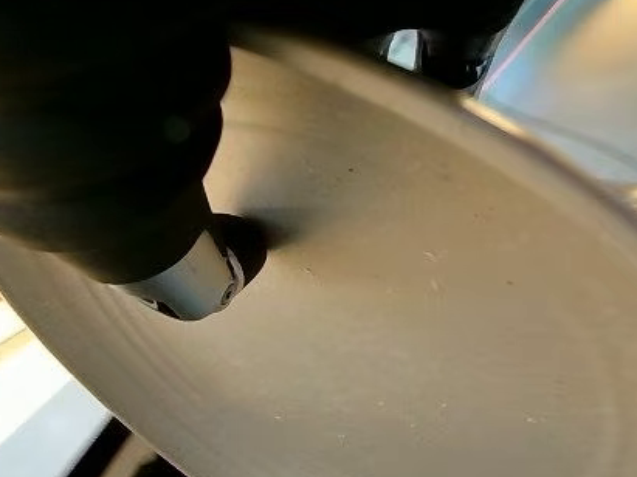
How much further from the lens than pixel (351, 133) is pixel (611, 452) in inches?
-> 0.9 inches
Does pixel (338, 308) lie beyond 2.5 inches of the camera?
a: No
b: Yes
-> b
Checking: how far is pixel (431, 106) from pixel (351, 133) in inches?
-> 0.8 inches
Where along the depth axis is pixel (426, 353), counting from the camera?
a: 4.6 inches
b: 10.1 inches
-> a
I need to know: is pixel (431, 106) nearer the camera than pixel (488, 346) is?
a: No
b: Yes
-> b
